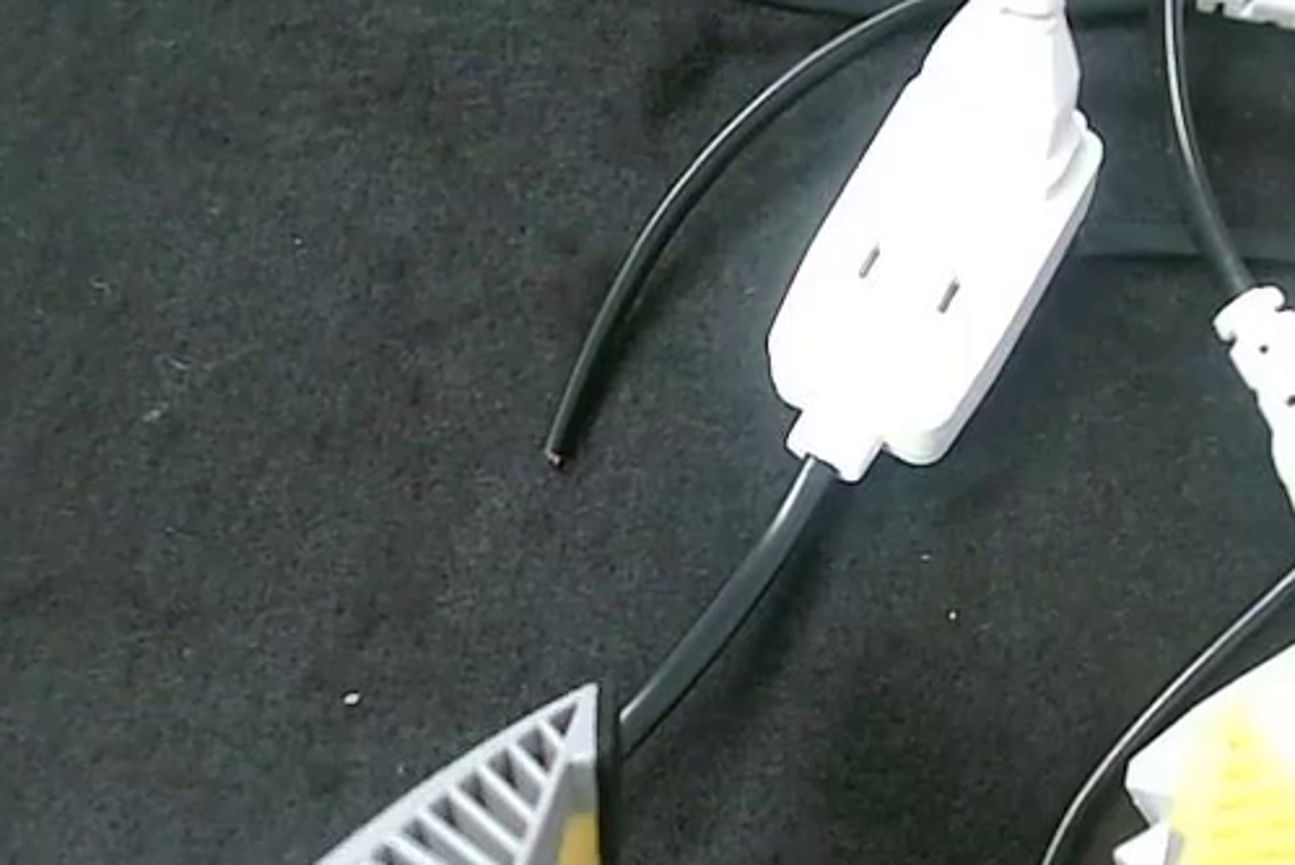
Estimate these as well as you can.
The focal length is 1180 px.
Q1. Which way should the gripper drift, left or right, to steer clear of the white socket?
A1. Left.

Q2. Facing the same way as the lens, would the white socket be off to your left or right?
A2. Right.

